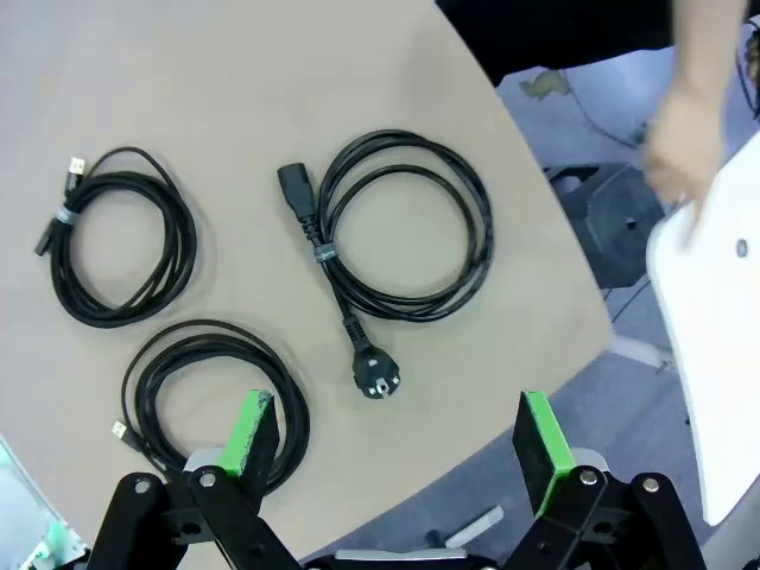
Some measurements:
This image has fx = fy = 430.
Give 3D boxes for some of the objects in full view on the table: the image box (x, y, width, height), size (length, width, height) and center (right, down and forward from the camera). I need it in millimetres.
coiled black power cable: [36, 147, 161, 181], [152, 139, 27], [-220, -41, 298] mm
coiled black power cable: [120, 319, 190, 174], [163, 141, 20], [-139, 100, 326] mm
coiled black power cable: [278, 129, 216, 270], [195, 161, 35], [25, -32, 341] mm

